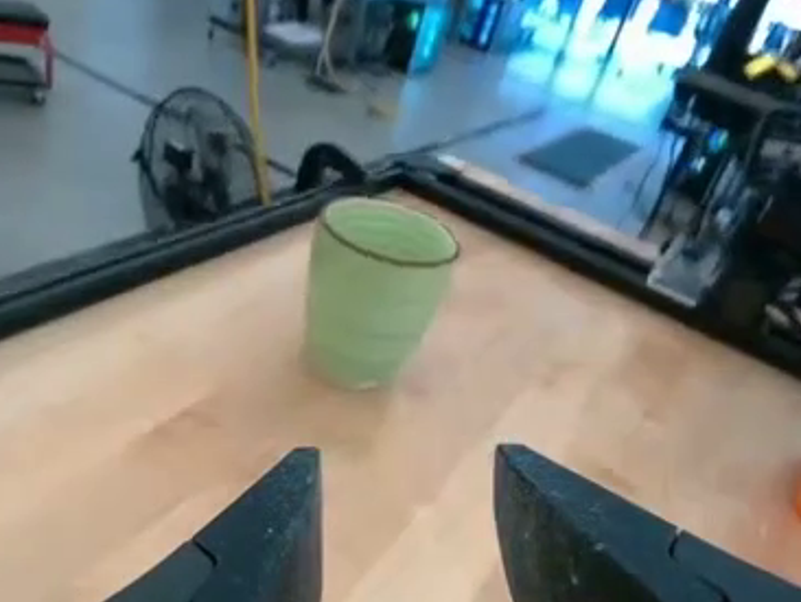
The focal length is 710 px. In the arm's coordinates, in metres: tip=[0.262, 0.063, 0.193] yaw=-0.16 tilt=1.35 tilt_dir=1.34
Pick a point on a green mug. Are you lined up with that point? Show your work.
Green mug: at (379, 301)
Spot straight below the gripper: below the picture
Offset right in the picture ≈ 0.048 m
Offset up in the picture ≈ 0.279 m
Picture right, in the arm's axes = (cos(yaw), sin(yaw)) = (cos(-0.16), sin(-0.16)) = (0.987, -0.159)
Picture up, in the arm's axes = (-sin(yaw), cos(yaw)) = (0.159, 0.987)
Move = offset right × picture right + offset up × picture up = 0.048 × (0.987, -0.159) + 0.279 × (0.159, 0.987) = (0.092, 0.268) m
Goal = tip + move = (0.262, 0.063) + (0.092, 0.268) = (0.354, 0.331) m
Length of the move = √(0.092² + 0.268²) = 0.283 m
Lined up (within 0.02 m)? 0.283 ≥ 0.02, so no
